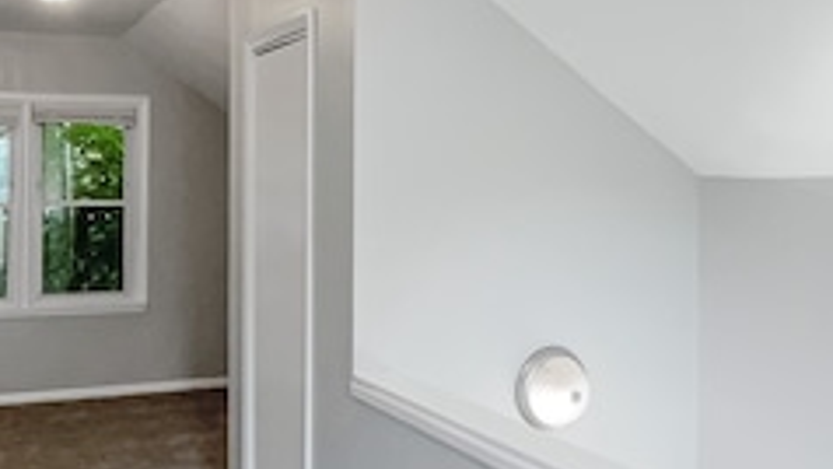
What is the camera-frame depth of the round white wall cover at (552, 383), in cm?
310.7
